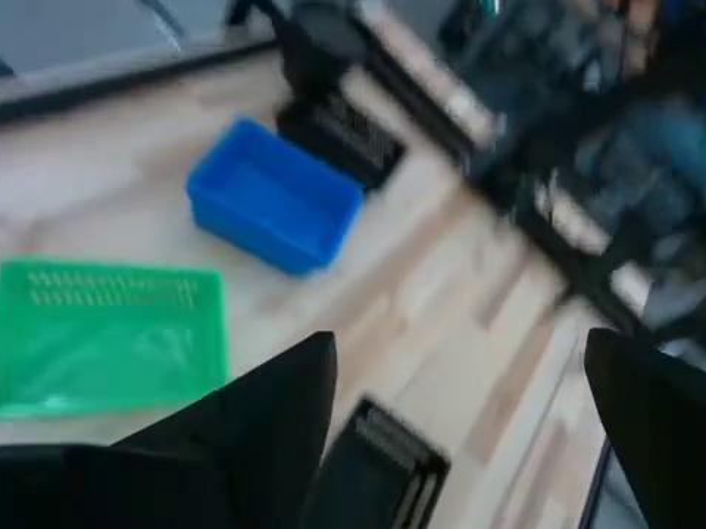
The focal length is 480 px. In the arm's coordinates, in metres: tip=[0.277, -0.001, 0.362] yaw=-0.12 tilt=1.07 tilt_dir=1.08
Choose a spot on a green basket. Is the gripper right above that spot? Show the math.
Green basket: at (108, 338)
Spot straight below the gripper: (166, 522)
Gap right in the picture ~ -0.083 m
Gap up in the picture ~ 0.132 m
Picture right, in the arm's axes = (cos(yaw), sin(yaw)) = (cos(-0.12), sin(-0.12)) = (0.993, -0.120)
Picture up, in the arm's axes = (-sin(yaw), cos(yaw)) = (0.120, 0.993)
Move = gap right * picture right + gap up * picture up = -0.083 * (0.993, -0.120) + 0.132 * (0.120, 0.993) = (-0.067, 0.141) m
Target = tip + move = (0.277, -0.001) + (-0.067, 0.141) = (0.210, 0.140) m
Length of the move = sqrt((-0.067)**2 + 0.141**2) = 0.156 m
Lined up (within 0.02 m)? 0.156 >= 0.02, so no
